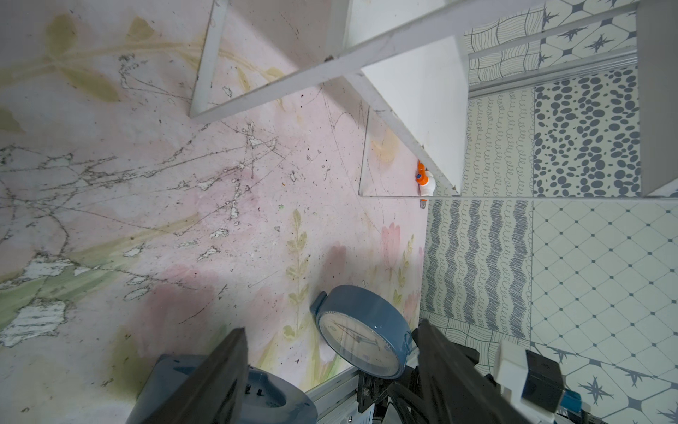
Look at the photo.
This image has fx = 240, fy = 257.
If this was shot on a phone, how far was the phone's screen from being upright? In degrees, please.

37

